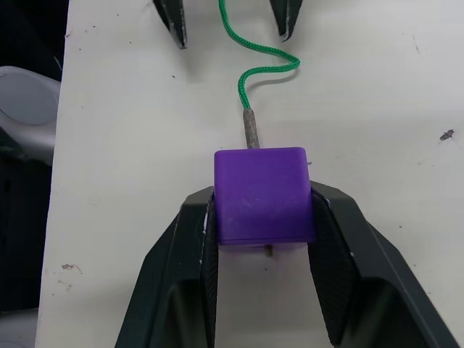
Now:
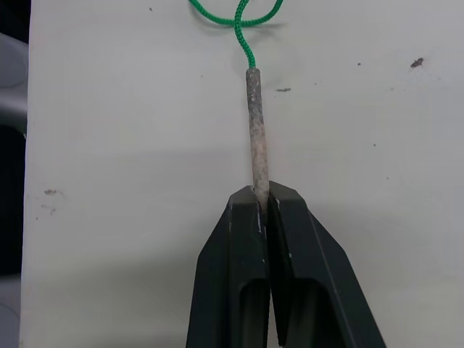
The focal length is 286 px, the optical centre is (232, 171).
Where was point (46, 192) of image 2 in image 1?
[63, 266]
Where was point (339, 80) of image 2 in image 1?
[363, 154]
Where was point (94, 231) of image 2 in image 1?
[108, 311]
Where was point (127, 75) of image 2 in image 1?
[147, 145]
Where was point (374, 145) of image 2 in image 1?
[400, 227]
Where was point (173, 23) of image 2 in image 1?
[194, 92]
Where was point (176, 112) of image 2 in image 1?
[194, 186]
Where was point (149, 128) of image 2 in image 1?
[167, 202]
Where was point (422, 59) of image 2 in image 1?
[452, 131]
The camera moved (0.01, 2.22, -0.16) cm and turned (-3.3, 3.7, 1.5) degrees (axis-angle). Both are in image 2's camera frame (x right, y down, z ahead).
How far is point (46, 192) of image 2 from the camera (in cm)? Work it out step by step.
Same point in image 1: (63, 266)
Lens distortion: small
Without the rotation = (63, 266) rotated by (3.3, -3.7, -1.5) degrees = (43, 256)
Shift in y = 256 - 192 = 64 px
Pixels from centre = 256 - 171 = 85 px
Depth = (focal length × move down - pixels from centre × move ahead) / shift = (286 × 2.22 - 85 × (-0.16)) / 64 = (634.92 - (-13.6)) / 64 = 648.52 / 64 = 10.1 cm
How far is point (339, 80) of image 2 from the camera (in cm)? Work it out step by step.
Same point in image 1: (363, 154)
Lens distortion: small
Without the rotation = (363, 154) rotated by (3.3, -3.7, -1.5) degrees = (341, 135)
Shift in y = 135 - 80 = 55 px
Pixels from centre = 135 - 171 = -36 px
Depth = (focal length × move down - pixels from centre × move ahead) / shift = (286 × 2.22 - (-36) × (-0.16)) / 55 = (634.92 - 5.76) / 55 = 629.16 / 55 = 11.4 cm
